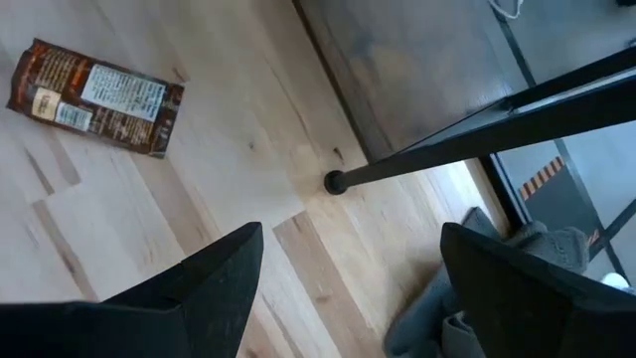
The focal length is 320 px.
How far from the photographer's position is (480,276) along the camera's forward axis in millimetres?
83

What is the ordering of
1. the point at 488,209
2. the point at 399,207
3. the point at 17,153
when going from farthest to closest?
the point at 488,209
the point at 399,207
the point at 17,153

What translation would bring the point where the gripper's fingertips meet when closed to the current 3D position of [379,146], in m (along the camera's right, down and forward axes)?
(0.040, -0.048, 0.174)

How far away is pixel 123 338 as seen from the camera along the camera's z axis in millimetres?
43

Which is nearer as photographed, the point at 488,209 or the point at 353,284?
the point at 353,284

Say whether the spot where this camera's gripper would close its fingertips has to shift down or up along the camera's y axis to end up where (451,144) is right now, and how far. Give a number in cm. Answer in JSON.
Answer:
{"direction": "up", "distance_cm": 4.1}

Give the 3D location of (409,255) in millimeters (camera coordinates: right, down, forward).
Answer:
(113, 96, 410)

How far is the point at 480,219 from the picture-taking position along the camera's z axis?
451mm

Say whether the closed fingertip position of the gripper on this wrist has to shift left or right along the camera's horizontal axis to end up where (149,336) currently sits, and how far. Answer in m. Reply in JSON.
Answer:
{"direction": "left", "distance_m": 0.037}

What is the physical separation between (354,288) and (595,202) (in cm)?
213.1

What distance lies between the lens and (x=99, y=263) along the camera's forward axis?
290 millimetres

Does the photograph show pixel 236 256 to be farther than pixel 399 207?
No

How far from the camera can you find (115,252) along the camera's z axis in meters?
0.296

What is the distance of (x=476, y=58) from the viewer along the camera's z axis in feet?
1.114

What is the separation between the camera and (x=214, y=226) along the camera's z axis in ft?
1.083

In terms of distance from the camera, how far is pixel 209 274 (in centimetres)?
6.8

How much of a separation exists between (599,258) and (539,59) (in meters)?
1.182

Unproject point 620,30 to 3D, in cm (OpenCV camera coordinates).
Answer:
(207.0, -104.0, 220.0)

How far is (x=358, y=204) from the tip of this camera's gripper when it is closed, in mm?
285

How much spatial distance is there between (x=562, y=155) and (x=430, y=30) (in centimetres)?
192.7

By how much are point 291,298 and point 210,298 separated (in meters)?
0.301

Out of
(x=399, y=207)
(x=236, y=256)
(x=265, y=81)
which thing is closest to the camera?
(x=236, y=256)

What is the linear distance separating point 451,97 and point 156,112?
29.8cm

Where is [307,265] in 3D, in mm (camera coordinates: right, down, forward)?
(-16, 96, 361)

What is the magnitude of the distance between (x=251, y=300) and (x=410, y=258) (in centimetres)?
34.9

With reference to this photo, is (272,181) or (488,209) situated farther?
(488,209)

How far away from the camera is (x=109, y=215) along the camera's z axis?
0.298 meters
